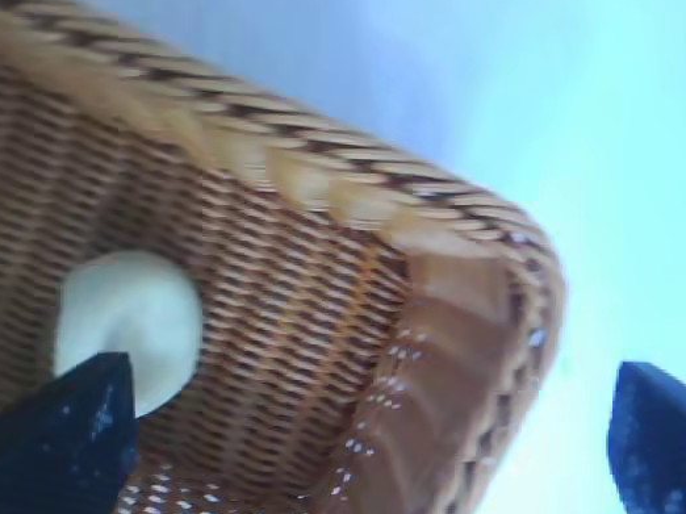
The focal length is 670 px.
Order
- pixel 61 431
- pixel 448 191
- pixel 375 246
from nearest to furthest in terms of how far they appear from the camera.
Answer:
pixel 61 431 → pixel 448 191 → pixel 375 246

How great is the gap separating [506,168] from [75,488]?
20.5cm

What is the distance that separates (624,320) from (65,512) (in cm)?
22.8

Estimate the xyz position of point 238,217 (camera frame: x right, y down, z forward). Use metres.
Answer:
(-0.043, -0.016, 0.278)

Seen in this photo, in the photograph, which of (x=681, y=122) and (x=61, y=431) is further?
(x=681, y=122)

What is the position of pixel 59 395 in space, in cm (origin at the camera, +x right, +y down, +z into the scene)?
(-4.1, 2.0, 10.1)

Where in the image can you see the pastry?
(129,317)

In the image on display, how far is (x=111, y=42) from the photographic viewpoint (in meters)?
0.194

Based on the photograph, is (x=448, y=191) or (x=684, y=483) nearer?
(x=684, y=483)

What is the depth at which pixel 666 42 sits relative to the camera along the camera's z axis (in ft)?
0.825

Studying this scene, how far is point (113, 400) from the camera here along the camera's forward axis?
4.47 inches

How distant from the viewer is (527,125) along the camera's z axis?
0.262 meters

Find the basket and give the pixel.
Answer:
[344, 199]

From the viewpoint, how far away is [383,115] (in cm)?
26.6

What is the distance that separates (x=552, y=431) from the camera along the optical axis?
0.916 ft

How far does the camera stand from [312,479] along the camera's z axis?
0.294m

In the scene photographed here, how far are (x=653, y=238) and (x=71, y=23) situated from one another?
0.219 m

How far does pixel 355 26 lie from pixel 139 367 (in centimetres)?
15.7

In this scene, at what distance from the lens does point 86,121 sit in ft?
0.899
